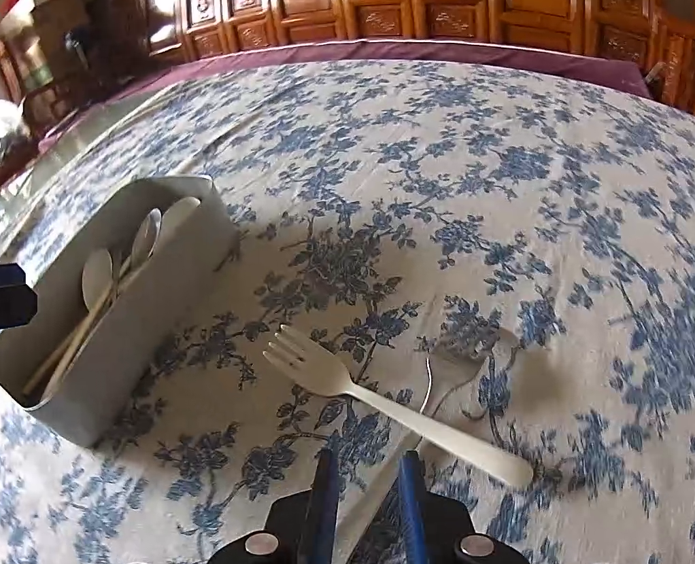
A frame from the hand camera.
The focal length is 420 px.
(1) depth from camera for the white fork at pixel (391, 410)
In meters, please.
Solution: 0.197 m.
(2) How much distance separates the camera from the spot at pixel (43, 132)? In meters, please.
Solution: 1.368 m.
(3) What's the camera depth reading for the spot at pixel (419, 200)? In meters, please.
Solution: 0.323 m.
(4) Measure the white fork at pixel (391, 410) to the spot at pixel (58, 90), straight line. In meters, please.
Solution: 1.975 m.
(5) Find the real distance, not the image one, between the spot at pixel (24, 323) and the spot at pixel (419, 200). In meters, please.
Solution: 0.277 m.
